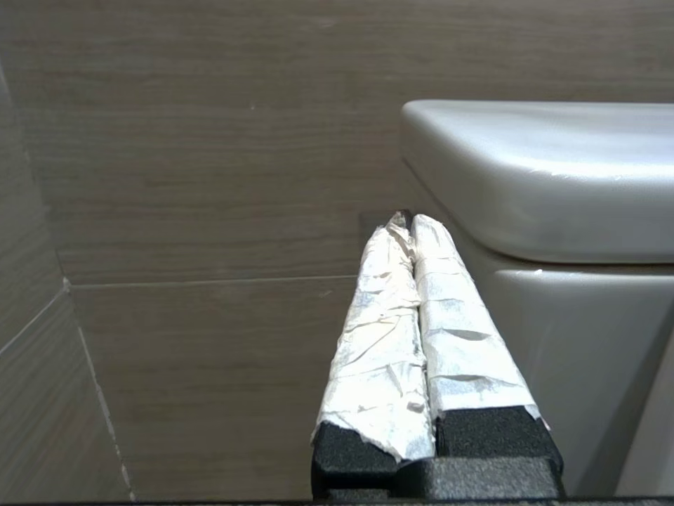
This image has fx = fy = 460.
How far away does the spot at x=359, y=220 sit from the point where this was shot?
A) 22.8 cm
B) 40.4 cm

B) 40.4 cm

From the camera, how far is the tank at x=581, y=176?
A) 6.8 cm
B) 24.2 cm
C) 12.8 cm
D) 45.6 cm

C) 12.8 cm

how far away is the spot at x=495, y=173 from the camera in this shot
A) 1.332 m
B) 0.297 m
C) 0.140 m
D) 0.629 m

C) 0.140 m

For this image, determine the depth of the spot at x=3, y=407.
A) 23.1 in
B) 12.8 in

B) 12.8 in

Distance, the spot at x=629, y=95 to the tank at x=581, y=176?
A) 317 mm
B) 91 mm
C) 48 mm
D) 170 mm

A) 317 mm

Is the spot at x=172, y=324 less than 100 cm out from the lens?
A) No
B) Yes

B) Yes

